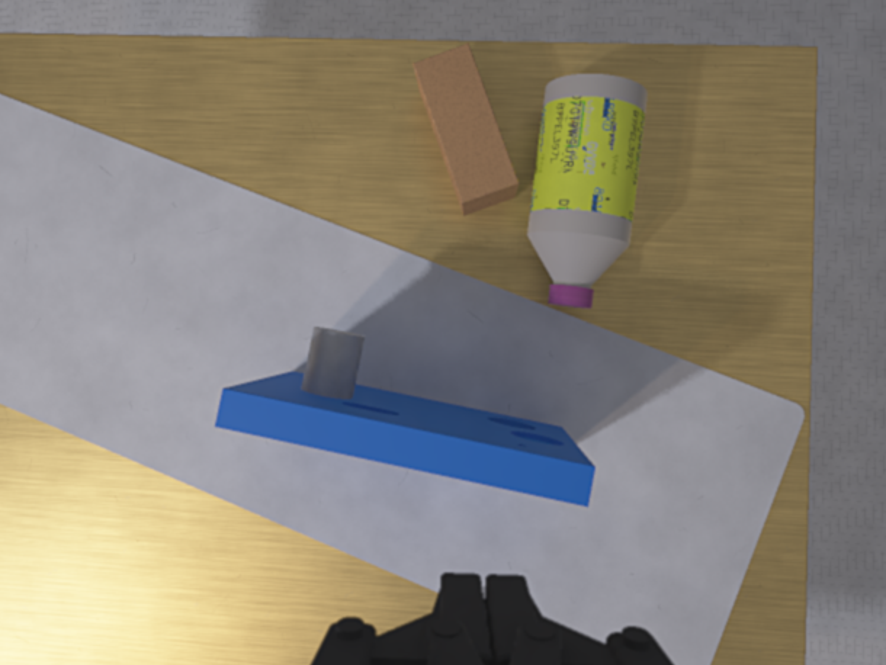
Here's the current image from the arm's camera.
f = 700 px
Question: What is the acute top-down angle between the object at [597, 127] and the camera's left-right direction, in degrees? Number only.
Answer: 83

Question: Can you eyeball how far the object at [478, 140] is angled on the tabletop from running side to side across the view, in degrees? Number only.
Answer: 71

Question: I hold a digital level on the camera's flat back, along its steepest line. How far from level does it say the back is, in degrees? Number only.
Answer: 3

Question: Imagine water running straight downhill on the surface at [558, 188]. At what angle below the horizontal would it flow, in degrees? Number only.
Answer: 36

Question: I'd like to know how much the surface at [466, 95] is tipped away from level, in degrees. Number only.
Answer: 0

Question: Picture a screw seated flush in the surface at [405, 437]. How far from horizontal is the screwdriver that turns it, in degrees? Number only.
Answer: 90

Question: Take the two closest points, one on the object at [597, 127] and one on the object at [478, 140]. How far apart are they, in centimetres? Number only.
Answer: 1.1

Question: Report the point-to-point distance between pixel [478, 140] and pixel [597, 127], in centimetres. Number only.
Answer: 7.8

